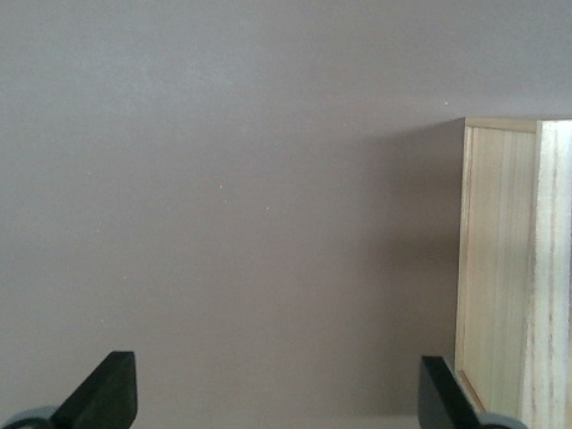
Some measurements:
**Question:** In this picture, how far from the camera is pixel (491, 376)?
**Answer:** 51.9 centimeters

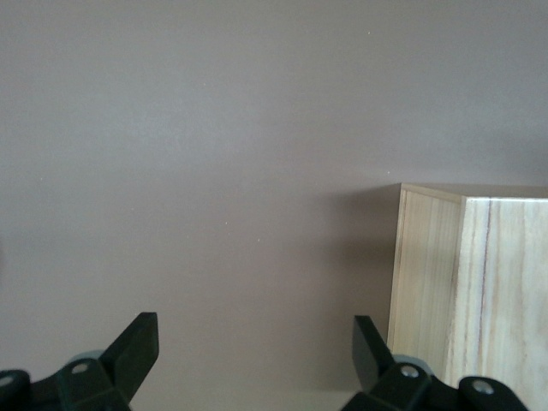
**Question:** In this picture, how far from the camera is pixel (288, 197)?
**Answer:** 59.2 centimeters

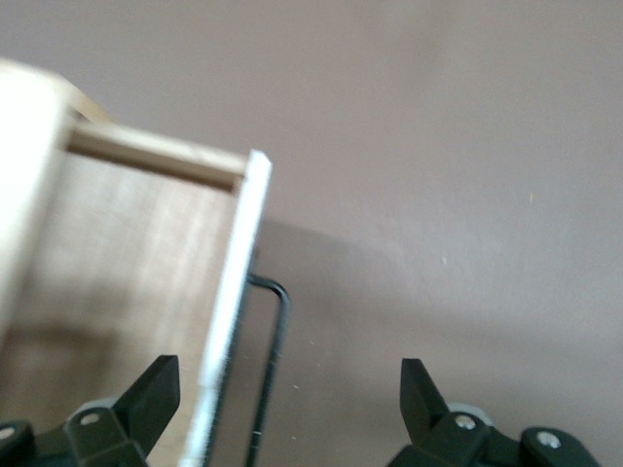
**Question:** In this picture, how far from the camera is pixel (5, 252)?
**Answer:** 19.2 centimeters

